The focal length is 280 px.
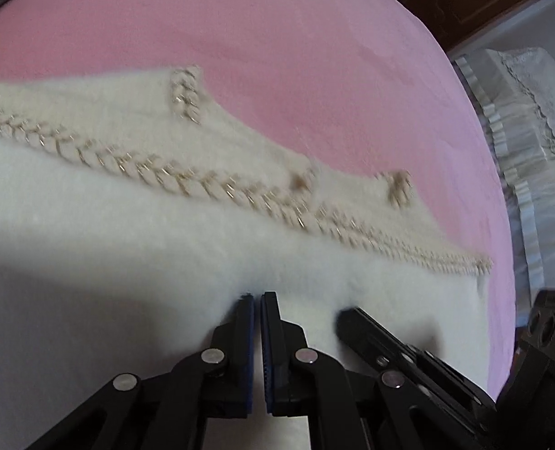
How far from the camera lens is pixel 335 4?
333 mm

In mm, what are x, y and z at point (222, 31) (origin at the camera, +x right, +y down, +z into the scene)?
(-37, -147, 171)

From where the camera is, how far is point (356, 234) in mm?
165

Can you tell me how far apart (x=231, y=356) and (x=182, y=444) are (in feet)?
0.126

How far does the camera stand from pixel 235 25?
7.15 inches

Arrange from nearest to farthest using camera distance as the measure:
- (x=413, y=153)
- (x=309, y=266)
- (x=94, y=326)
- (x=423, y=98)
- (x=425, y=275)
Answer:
(x=94, y=326) → (x=309, y=266) → (x=425, y=275) → (x=413, y=153) → (x=423, y=98)

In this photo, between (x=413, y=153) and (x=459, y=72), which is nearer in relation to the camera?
(x=413, y=153)

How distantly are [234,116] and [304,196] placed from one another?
60 millimetres

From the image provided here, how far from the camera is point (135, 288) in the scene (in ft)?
0.319

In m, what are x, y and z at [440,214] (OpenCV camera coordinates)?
(0.180, -0.012, 0.271)

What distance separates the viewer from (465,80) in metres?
1.216

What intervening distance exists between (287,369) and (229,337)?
0.025 m

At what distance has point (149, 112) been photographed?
119 millimetres

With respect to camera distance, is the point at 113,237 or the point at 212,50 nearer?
the point at 113,237

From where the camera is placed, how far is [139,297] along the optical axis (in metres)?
0.097

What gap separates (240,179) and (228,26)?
0.463ft

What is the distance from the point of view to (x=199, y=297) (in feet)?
0.361

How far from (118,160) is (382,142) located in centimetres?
21.6

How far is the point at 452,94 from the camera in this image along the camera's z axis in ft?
1.789

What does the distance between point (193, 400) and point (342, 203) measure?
0.137 metres

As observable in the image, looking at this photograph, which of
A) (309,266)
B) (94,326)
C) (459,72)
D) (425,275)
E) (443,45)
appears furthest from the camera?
(443,45)

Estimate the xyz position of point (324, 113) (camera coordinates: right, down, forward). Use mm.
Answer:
(37, -84, 200)

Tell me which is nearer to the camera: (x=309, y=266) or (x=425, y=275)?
(x=309, y=266)
